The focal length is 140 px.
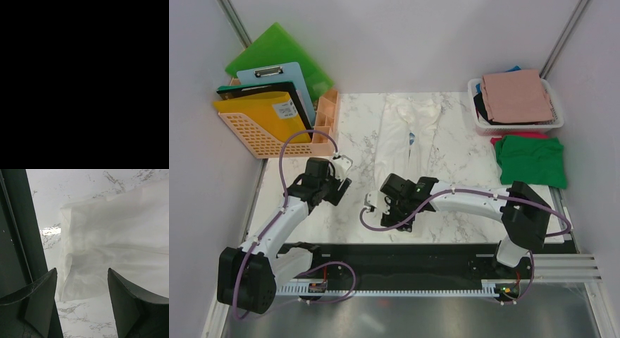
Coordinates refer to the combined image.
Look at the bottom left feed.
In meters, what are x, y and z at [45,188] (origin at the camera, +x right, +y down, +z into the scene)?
(-0.048, -0.078, 0.166)

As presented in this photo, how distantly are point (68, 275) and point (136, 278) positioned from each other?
0.108m

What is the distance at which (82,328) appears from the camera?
0.268 metres

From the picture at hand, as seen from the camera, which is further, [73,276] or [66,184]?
[73,276]

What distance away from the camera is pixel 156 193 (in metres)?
0.165

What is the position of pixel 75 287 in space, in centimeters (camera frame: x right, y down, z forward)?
(-1.4, 5.5, 22.5)

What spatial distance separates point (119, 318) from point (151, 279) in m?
0.138

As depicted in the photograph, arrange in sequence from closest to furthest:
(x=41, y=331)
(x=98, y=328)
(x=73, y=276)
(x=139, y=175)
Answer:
(x=41, y=331), (x=139, y=175), (x=73, y=276), (x=98, y=328)

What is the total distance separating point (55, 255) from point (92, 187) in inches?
4.13

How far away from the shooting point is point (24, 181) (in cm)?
16.4

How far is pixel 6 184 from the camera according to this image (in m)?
0.167

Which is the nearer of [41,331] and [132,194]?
[41,331]

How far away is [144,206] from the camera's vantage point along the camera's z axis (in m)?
0.171

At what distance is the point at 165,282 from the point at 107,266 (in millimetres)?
99

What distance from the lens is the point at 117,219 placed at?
0.588 feet

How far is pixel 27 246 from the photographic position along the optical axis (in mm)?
199

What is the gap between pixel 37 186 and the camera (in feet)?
0.540
